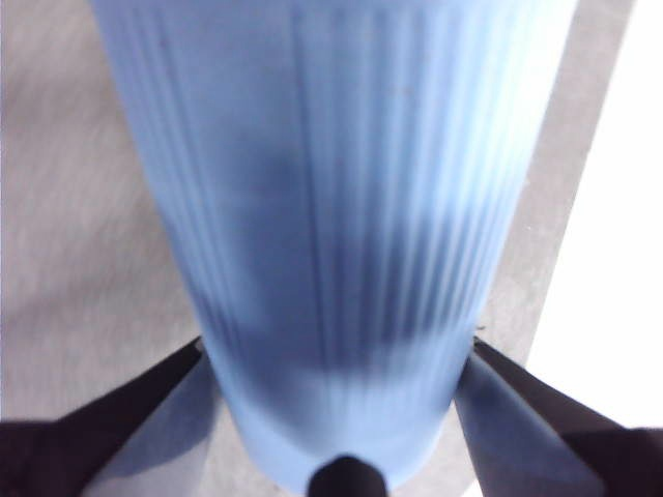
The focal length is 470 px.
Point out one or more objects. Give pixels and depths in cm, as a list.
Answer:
- cup [333,206]: 6.1 cm

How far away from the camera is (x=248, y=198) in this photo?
0.062 metres

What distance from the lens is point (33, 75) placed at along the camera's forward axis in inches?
5.75

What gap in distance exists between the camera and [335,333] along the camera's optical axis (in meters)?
0.075

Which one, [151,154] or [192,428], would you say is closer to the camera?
[151,154]

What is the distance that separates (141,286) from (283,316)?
15.1 centimetres

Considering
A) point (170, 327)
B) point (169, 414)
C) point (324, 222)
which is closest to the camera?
point (324, 222)

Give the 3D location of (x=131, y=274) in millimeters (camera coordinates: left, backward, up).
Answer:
(88, -198, -12)

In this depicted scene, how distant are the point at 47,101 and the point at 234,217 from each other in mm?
126

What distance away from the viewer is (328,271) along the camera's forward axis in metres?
0.068

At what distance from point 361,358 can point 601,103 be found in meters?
0.620

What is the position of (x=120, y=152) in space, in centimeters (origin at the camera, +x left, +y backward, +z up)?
(8.2, -17.5, 3.5)

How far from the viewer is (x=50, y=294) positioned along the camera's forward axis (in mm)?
176

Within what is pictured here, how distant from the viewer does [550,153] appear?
511mm

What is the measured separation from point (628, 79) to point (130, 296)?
1.983 ft

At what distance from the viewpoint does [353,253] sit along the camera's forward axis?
66 mm

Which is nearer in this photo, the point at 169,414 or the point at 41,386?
the point at 169,414

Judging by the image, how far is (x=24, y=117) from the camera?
14.9 cm
